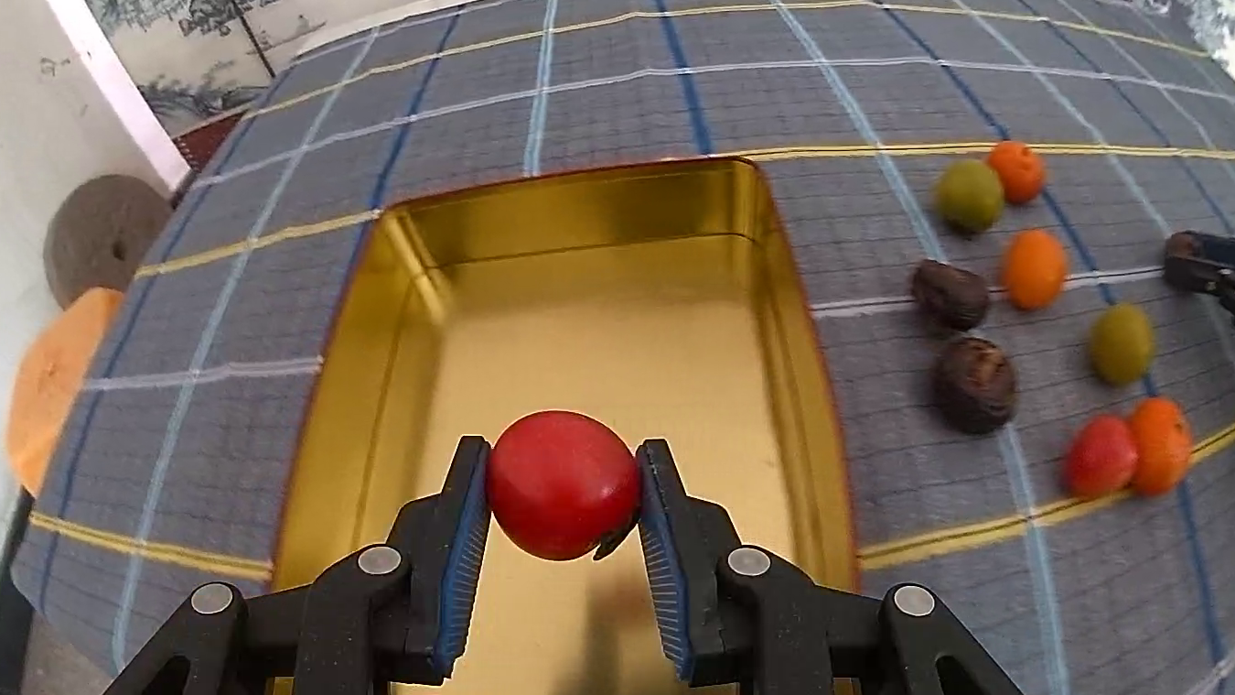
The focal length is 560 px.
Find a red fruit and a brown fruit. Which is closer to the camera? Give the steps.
Red fruit: pixel (559, 473), depth ~ 10.1 cm
Brown fruit: pixel (971, 374), depth ~ 16.8 cm
Compare the depths: 10.1 < 16.8
Answer: red fruit
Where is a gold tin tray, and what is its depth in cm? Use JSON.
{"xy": [640, 300], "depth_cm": 25.2}
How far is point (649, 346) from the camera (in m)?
0.237
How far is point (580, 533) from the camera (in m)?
0.099
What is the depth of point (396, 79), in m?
0.461
